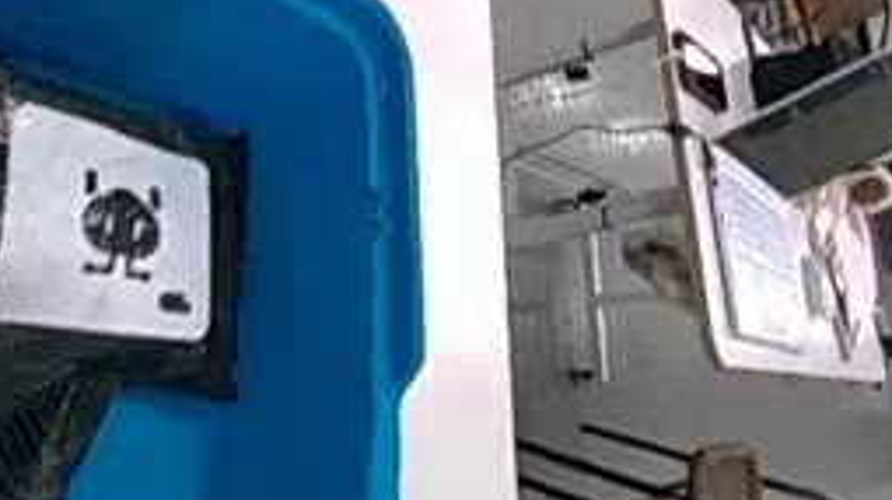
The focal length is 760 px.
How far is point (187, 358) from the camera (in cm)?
22.1
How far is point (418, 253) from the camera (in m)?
0.237
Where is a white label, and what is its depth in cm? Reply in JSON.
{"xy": [106, 236], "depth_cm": 20.4}
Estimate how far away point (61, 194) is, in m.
0.196
